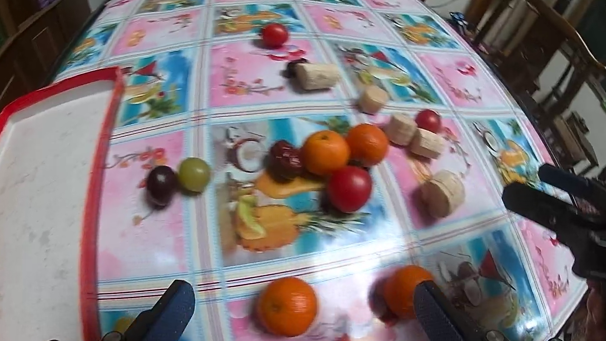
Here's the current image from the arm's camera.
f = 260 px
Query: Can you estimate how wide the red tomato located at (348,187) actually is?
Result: 3.0cm.
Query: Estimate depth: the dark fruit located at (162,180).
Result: 15.7cm.
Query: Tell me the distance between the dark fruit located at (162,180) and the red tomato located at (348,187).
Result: 12.6cm.
